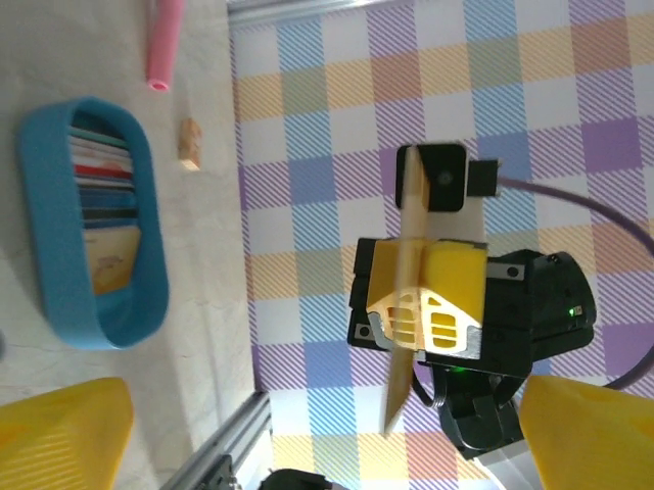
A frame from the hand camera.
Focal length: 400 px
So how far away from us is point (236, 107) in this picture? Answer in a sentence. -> I'd estimate 79.4 centimeters.
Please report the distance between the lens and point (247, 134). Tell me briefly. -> Somewhere near 79.0 centimeters.
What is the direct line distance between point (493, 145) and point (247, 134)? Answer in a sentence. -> It comes to 46.2 centimeters.
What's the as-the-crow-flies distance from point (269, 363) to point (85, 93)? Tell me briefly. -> About 57.1 centimeters.
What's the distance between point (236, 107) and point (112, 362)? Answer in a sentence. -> That's roughly 58.4 centimeters.
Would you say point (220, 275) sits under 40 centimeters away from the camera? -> No.
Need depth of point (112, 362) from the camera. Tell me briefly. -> 35.0 centimeters, roughly.
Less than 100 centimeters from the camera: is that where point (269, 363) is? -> Yes.
